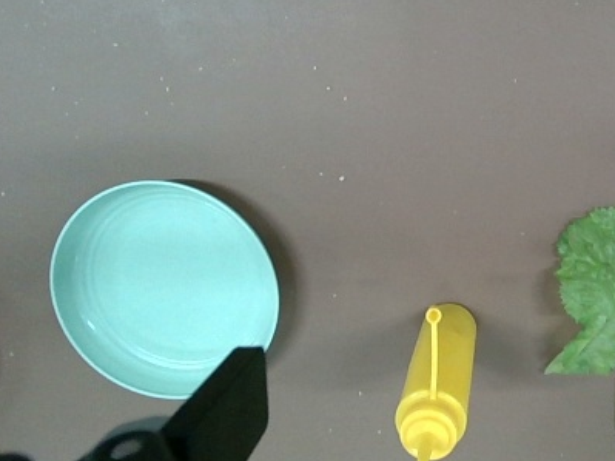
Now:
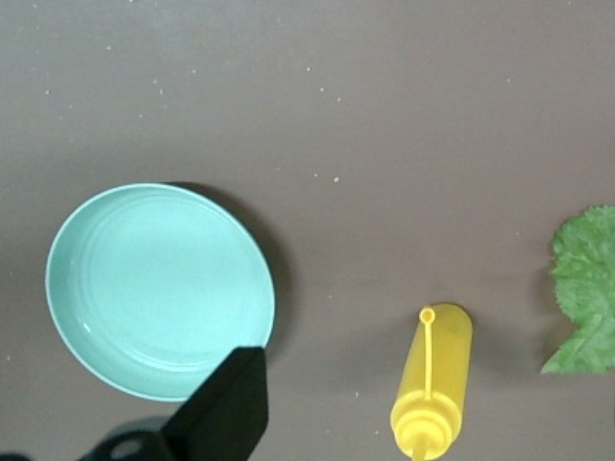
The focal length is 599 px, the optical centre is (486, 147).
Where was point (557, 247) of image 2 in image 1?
[561, 248]
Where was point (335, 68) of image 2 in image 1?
[341, 67]
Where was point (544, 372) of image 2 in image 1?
[548, 372]
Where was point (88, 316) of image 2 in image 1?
[92, 314]
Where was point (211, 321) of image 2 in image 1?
[215, 319]
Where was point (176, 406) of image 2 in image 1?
[177, 405]
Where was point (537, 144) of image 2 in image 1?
[543, 144]
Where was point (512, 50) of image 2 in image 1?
[519, 50]
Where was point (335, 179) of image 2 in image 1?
[340, 178]
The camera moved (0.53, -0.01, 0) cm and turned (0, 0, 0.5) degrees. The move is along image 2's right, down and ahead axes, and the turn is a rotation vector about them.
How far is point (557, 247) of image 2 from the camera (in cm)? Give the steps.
Same point in image 1: (561, 248)
Lens distortion: small
With the camera's turn undone = (561, 248) rotated by (0, 0, -0.5) degrees = (562, 247)
Parallax in x = 562 − 557 = 5 px, too small to triangulate
Estimated depth ≈ 51.0 cm
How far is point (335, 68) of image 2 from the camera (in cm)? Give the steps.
Same point in image 1: (341, 67)
Lens distortion: small
With the camera's turn undone = (341, 67) rotated by (0, 0, -0.5) degrees = (340, 68)
Parallax in x = 340 − 335 = 5 px, too small to triangulate
Estimated depth ≈ 49.4 cm
